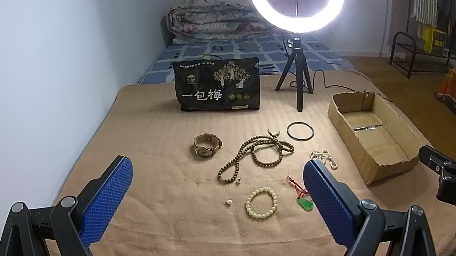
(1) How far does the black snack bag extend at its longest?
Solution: 9.3 inches
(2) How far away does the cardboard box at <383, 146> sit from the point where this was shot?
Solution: 14.5 inches
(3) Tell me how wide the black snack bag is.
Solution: 5.6 inches
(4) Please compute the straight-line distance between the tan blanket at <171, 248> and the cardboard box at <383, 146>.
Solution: 19.9 inches
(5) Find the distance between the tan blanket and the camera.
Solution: 10.4 inches
